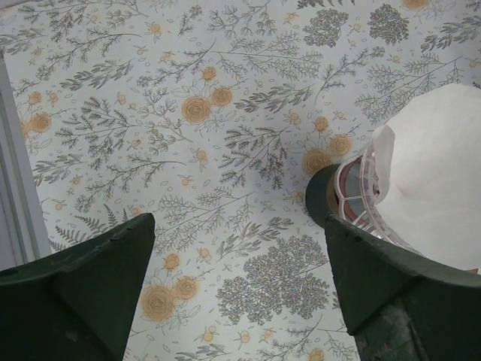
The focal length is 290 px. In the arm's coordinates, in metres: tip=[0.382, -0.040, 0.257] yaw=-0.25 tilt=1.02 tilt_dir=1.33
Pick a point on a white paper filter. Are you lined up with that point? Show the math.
White paper filter: at (431, 203)
Spot straight below the gripper: (243, 226)
Offset right in the image ≈ 0.141 m
Offset up in the image ≈ 0.015 m
Image right, in the arm's axes = (cos(yaw), sin(yaw)) = (cos(-0.25), sin(-0.25)) = (0.969, -0.247)
Image up, in the arm's axes = (-sin(yaw), cos(yaw)) = (0.247, 0.969)
Move = offset right · image right + offset up · image up = 0.141 · (0.969, -0.247) + 0.015 · (0.247, 0.969) = (0.140, -0.020) m
Target = tip + move = (0.382, -0.040) + (0.140, -0.020) = (0.522, -0.060) m
Distance to move = √(0.140² + (-0.020)²) = 0.141 m
Lined up (within 0.02 m)? 0.141 ≥ 0.02, so no
